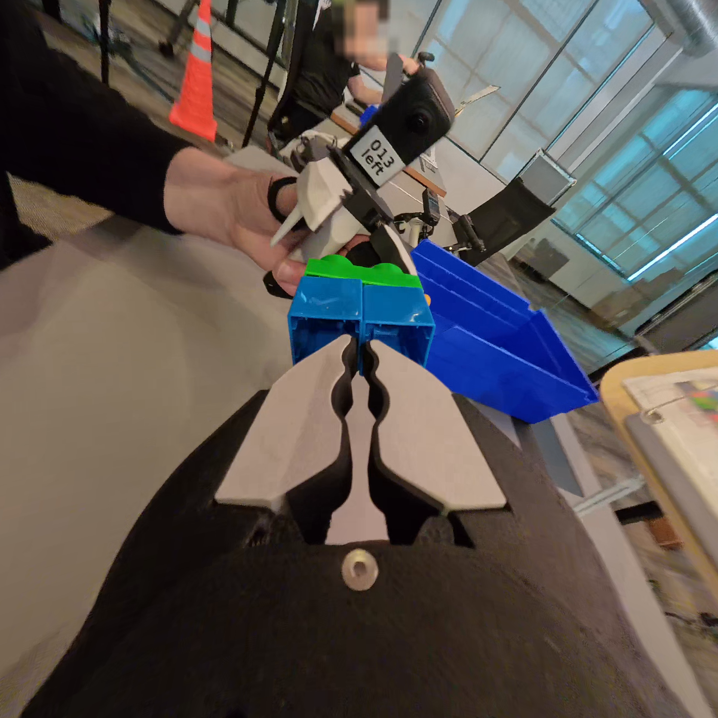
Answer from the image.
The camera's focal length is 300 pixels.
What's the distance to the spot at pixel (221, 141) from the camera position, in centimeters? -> 232.9 cm
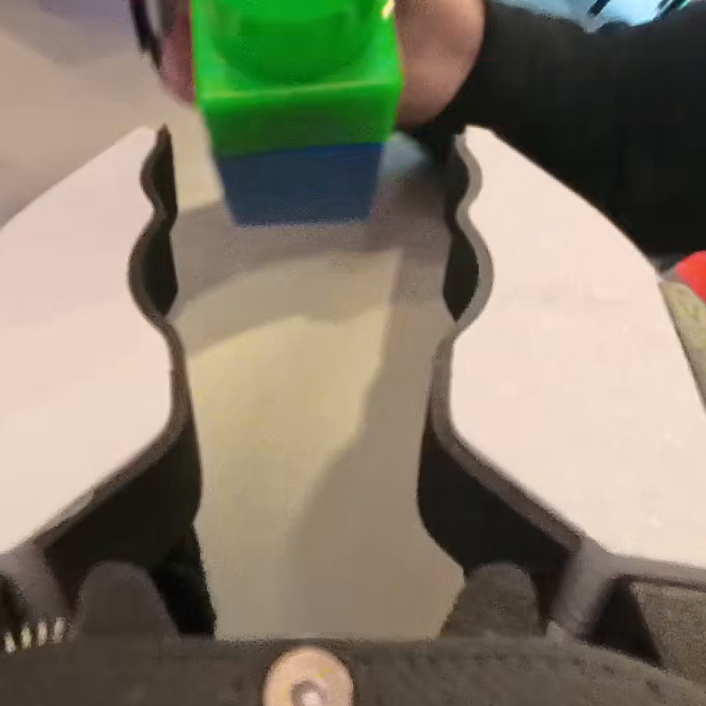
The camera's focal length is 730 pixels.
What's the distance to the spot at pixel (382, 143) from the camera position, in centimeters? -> 11.9 cm
